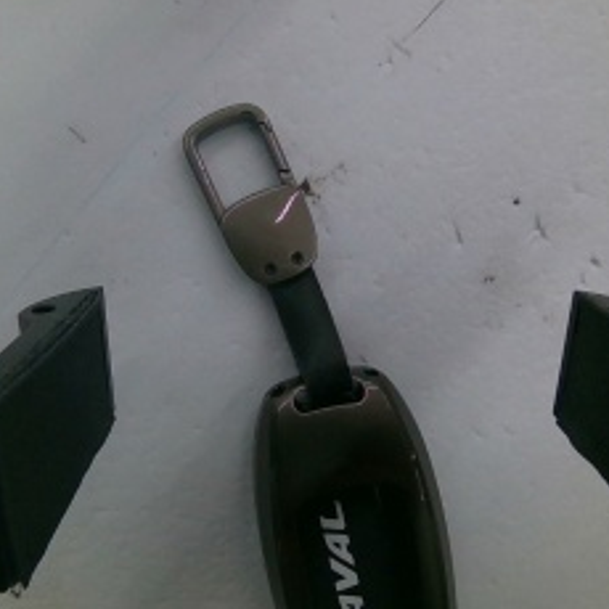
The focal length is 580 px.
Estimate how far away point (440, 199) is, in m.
0.14
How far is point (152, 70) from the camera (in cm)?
14.0
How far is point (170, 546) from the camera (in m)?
0.14
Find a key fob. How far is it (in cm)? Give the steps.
Location: (345, 488)
Endpoints: (257, 509), (435, 483)
Size in pixels = √((435 − 257)² + (509 − 483)²) = 180 px
True size ≈ 4.0 cm
Depth = focal length × true size ÷ size in pixels = 580 × 4.0 ÷ 180 = 12.9 cm
